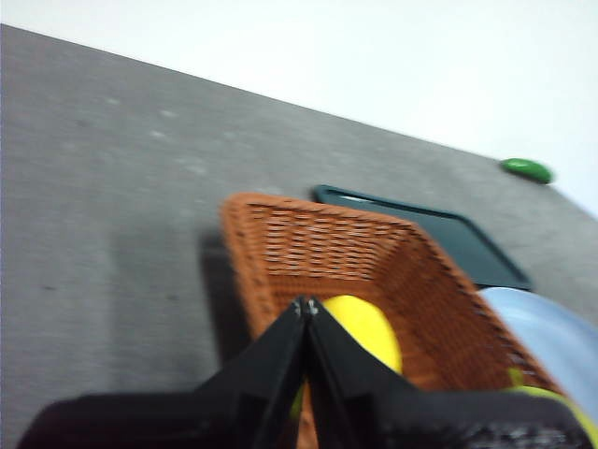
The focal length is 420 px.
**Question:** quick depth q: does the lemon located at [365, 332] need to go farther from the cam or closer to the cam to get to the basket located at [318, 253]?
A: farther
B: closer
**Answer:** A: farther

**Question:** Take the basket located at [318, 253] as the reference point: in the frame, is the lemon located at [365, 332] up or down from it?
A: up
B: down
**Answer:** B: down

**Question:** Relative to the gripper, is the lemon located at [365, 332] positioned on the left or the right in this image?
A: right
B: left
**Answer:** A: right

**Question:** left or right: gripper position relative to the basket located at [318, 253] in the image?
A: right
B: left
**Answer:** B: left

